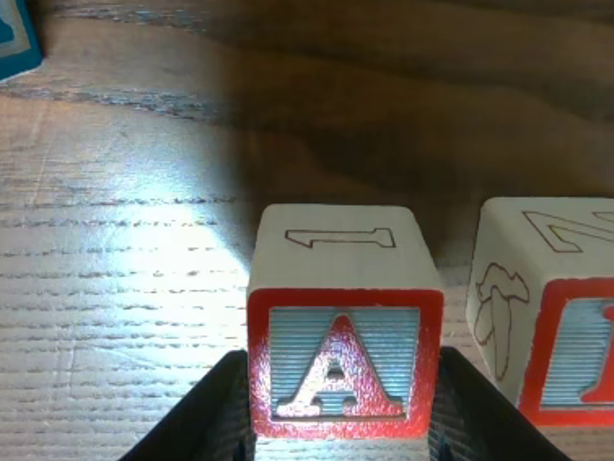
Query: How far are the pincers' tips from the cube @ (595, 298)?
Result: roughly 4.7 centimetres
